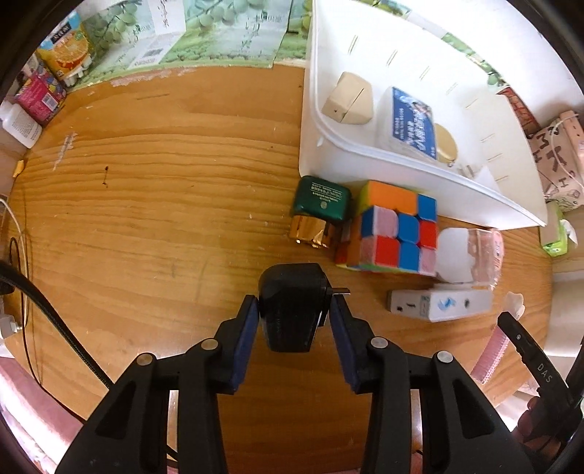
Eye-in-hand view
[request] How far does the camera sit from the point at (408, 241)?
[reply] approximately 4.9 inches
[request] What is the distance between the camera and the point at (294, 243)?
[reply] approximately 6.8 inches
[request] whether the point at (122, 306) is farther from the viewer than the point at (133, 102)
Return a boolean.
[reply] false
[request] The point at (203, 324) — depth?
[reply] approximately 6.0 inches
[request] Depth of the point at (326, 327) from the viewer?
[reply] approximately 6.5 inches
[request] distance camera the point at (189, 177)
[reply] approximately 6.6 inches
